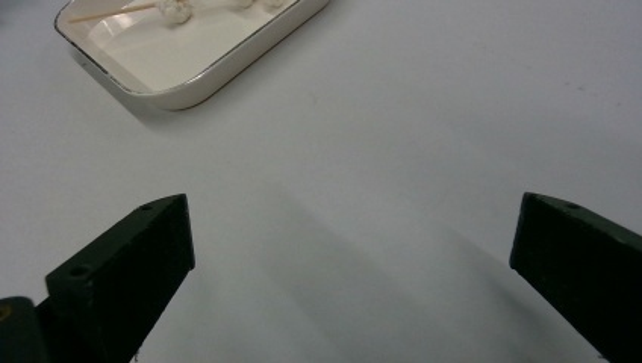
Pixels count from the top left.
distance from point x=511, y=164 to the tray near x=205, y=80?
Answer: 6 inches
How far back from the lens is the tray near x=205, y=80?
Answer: 6 inches
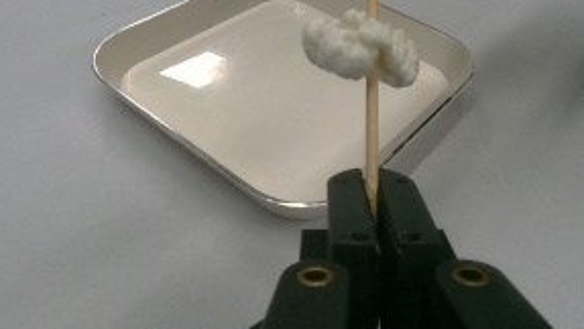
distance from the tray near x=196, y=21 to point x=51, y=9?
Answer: 4 inches
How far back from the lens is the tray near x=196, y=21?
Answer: 10 inches
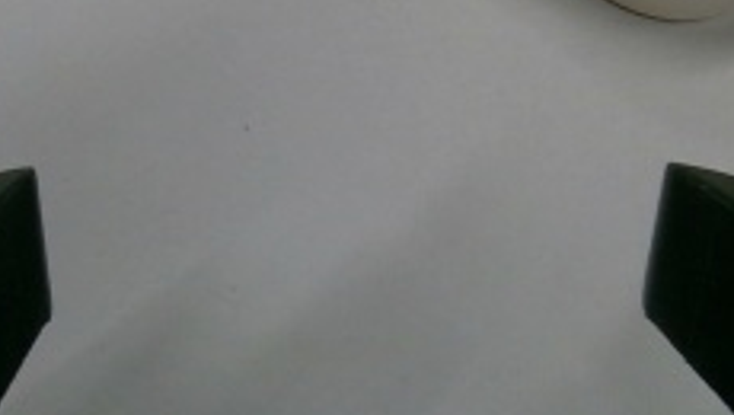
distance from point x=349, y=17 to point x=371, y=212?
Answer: 2 inches
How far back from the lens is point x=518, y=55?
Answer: 7 inches
